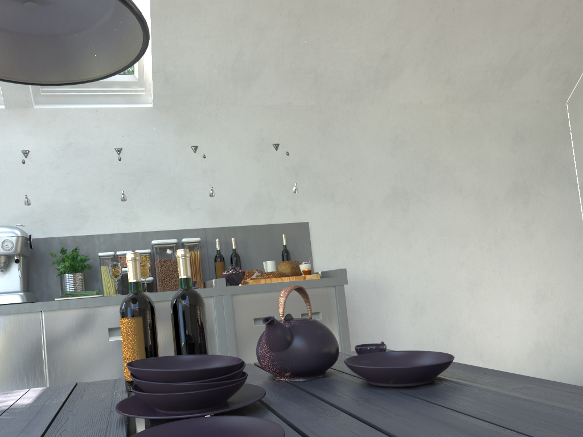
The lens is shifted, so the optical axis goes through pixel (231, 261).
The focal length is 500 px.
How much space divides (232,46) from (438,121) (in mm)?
1773

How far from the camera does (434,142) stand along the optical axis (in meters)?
3.92

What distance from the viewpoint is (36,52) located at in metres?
1.10

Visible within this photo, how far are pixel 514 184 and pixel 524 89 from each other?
771 millimetres

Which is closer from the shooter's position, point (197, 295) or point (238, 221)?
point (197, 295)

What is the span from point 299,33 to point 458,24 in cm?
118

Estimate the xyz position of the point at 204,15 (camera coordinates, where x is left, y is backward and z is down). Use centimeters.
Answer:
(15, -316, -156)

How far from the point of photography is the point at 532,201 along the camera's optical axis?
4053 mm

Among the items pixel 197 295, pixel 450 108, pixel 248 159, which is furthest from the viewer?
pixel 450 108

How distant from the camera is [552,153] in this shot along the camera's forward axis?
4129 millimetres

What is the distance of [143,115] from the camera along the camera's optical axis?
11.5 ft

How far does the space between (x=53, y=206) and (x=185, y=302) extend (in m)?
2.37

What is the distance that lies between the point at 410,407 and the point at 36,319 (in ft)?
7.62

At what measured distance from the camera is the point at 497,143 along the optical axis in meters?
4.03

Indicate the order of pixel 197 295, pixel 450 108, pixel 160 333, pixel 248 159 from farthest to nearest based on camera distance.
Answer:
pixel 450 108
pixel 248 159
pixel 160 333
pixel 197 295

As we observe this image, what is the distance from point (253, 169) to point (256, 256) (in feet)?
2.07

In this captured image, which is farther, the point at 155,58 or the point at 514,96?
the point at 514,96

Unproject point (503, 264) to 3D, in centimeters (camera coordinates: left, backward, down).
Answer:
(-217, -395, 3)

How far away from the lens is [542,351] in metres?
3.96

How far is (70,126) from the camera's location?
133 inches

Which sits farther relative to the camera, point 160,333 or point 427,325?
point 427,325

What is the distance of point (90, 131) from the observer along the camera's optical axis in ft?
11.2

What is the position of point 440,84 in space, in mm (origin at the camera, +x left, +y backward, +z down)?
(-1637, -3840, -1362)
